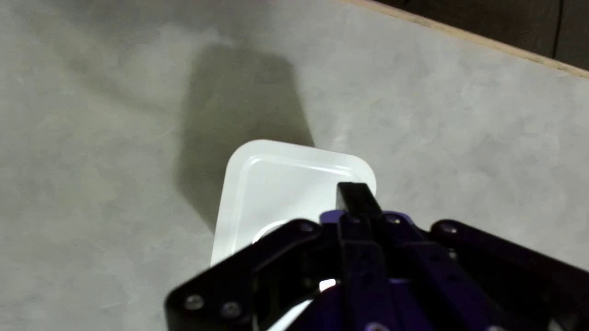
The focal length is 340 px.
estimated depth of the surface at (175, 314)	8.0 cm.
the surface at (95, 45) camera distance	35.5 cm.
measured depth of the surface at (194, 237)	39.4 cm.
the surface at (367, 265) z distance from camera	9.4 cm.
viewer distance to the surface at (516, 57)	41.0 cm.
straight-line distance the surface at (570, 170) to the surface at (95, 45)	59.2 cm.
